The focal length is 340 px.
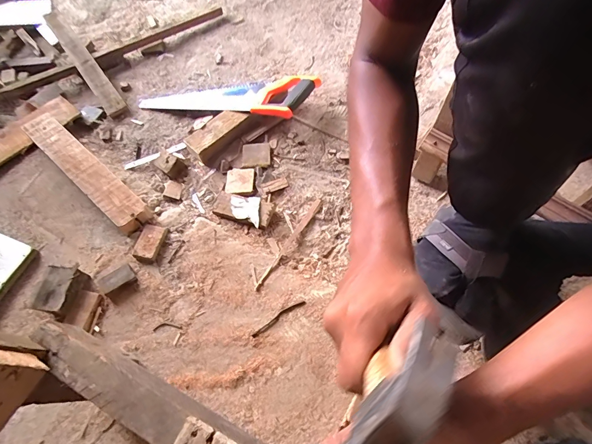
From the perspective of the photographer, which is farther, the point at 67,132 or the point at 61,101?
the point at 61,101

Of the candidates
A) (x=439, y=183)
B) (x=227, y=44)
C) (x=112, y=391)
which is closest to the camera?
(x=112, y=391)

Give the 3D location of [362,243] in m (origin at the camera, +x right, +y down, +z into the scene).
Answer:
(0.058, 0.019, 0.298)

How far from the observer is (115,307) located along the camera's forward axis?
22.41 inches

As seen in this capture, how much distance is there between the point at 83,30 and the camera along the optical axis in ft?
3.287

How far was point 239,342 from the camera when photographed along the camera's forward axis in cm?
52.9

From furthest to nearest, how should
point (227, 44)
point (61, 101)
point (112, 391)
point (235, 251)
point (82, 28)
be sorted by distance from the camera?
point (82, 28), point (227, 44), point (61, 101), point (235, 251), point (112, 391)

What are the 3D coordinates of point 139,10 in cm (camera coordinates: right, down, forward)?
(-48.2, -65.0, 104.5)

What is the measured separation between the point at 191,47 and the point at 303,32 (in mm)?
312

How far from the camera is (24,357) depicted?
317mm

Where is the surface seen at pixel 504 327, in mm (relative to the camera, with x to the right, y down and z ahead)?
(298, 151, 485)

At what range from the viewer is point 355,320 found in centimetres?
22.5

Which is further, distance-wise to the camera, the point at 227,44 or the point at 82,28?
the point at 82,28

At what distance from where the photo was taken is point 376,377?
0.194 metres

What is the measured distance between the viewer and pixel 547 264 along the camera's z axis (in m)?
0.477

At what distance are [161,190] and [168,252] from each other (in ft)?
0.550

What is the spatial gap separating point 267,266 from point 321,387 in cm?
21.1

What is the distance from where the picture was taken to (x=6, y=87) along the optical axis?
85.7 centimetres

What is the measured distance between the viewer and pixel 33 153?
0.749 meters

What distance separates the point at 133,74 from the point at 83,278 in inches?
22.99

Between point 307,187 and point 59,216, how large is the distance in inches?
19.39

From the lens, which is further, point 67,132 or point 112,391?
point 67,132

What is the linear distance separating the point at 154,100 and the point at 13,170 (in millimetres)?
340
